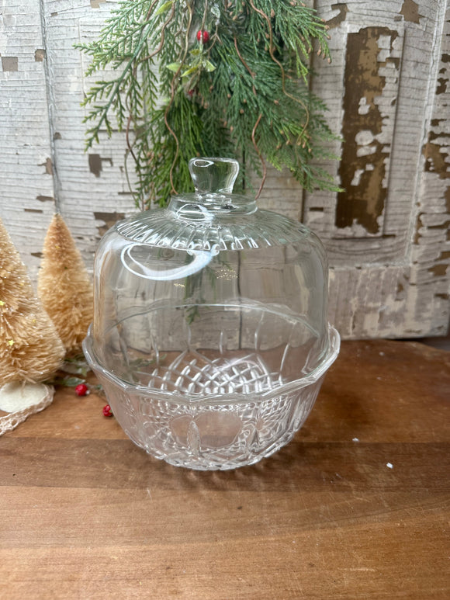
How far away from the viewer does the glass knob finial sit? A rough figure will do. Don't use digits. Seven hundred four millimetres
How far does the bowl rim lie from the point of view of this shot? A rough figure will do. Don't use digits. Six hundred thirty-four millimetres
Would you say the point at (x=92, y=490) is behind the point at (x=28, y=251), depth-wise, from the camera's view? Yes or no? No
In this image, which is closer: the point at (x=430, y=88) or the point at (x=430, y=466)? The point at (x=430, y=466)
Please estimate how far the bowl rim at (x=216, y=396) lies from the glass knob finial at (x=213, y=175). A rough figure will do. Don't use digits. Two hundred six millimetres
